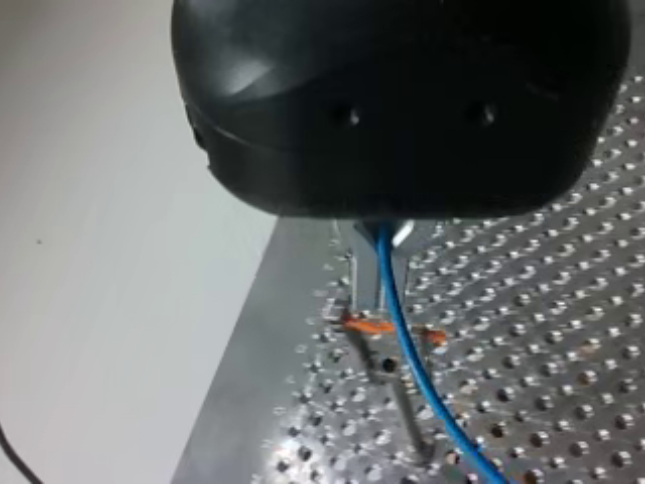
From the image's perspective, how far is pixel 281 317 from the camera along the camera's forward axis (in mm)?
391

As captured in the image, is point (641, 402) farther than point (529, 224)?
No

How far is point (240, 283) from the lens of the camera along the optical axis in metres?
0.418

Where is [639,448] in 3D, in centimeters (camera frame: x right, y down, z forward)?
(16.4, 10.7, 31.2)

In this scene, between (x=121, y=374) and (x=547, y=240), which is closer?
(x=547, y=240)

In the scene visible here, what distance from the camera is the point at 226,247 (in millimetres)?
439

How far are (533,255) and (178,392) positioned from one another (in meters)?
0.252

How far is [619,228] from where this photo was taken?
37.8 centimetres

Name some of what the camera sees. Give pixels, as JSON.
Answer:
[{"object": "orange clip", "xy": [365, 325]}, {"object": "blue cable", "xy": [408, 355]}]

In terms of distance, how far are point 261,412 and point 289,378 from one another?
1.02 inches

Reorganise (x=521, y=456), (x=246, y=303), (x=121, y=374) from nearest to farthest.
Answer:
(x=521, y=456) < (x=246, y=303) < (x=121, y=374)

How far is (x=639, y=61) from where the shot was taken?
446mm

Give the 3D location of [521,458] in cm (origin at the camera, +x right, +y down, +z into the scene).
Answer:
(10.4, 11.4, 31.7)

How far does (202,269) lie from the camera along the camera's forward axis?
1.431 feet

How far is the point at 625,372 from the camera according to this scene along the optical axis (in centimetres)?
33.0

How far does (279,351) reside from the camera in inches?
14.94

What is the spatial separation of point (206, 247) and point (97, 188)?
160mm

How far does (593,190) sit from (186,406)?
30.6 centimetres
